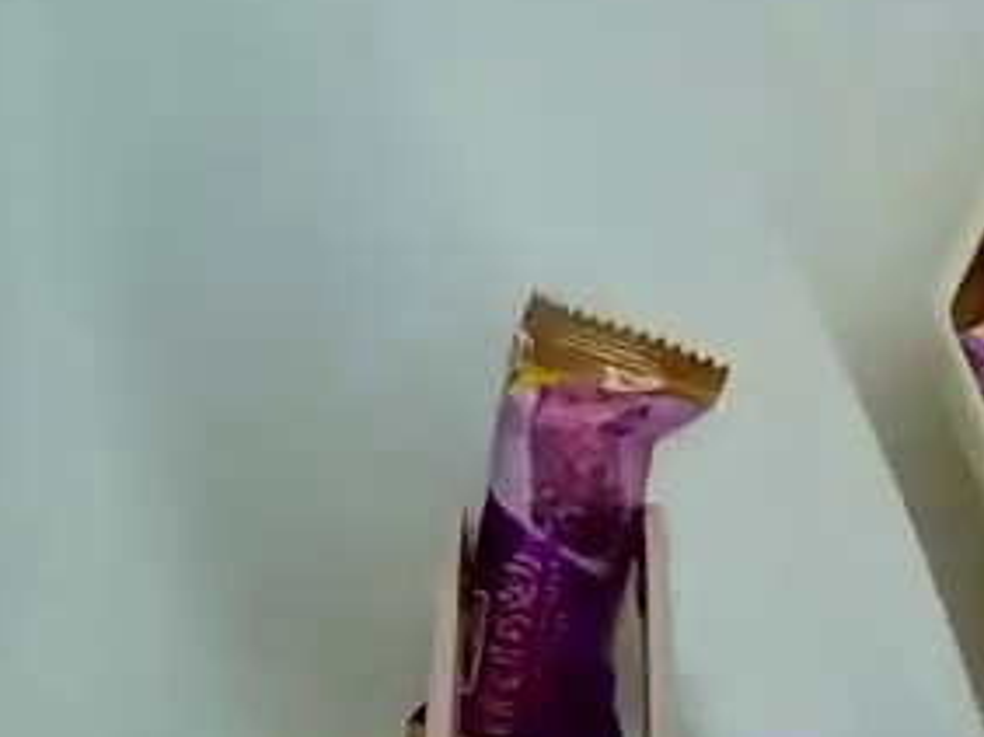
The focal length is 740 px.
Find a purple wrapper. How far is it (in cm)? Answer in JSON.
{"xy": [553, 553], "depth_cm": 11.6}
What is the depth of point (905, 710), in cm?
13.3
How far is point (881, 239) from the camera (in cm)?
14.5
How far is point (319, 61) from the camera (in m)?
0.146
